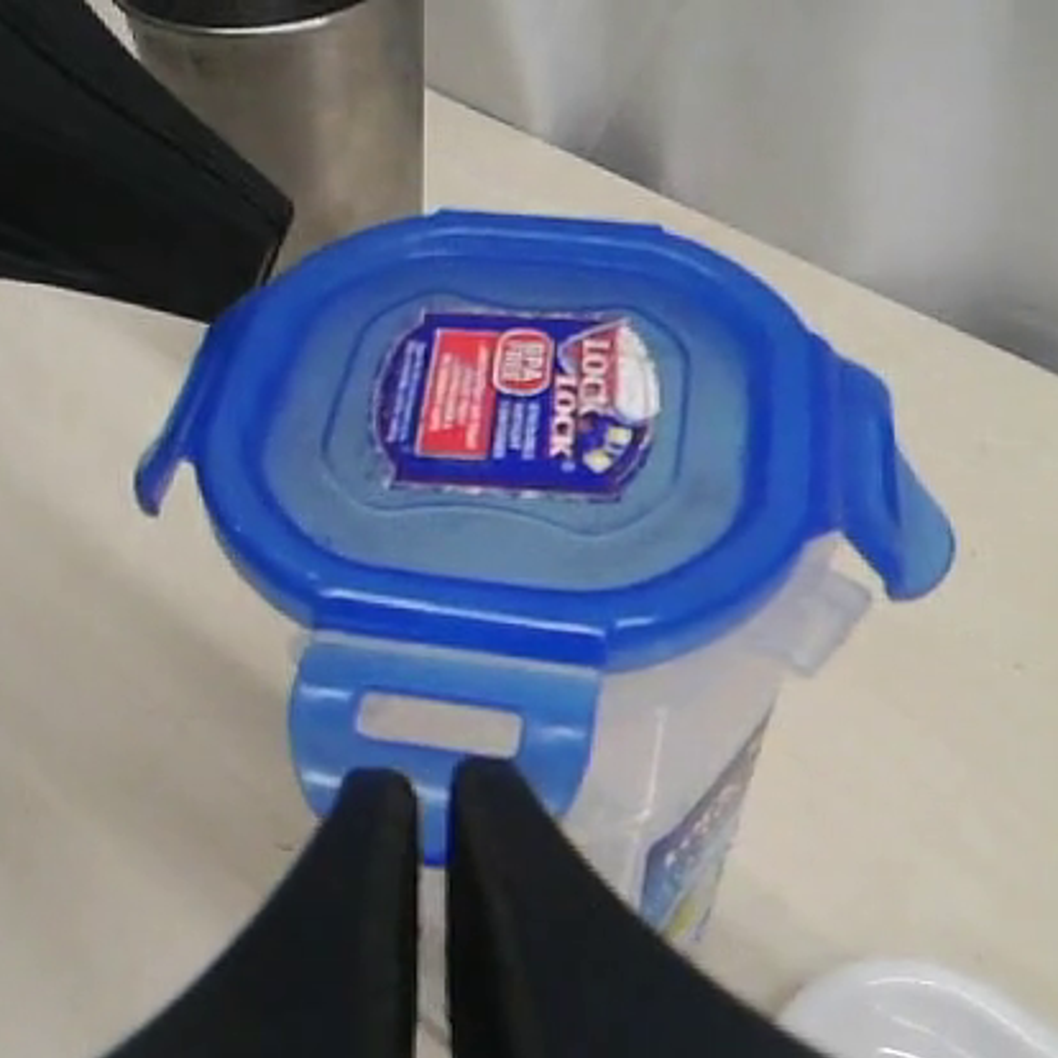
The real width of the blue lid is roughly 0.088 metres.
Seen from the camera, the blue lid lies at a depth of 0.162 metres.
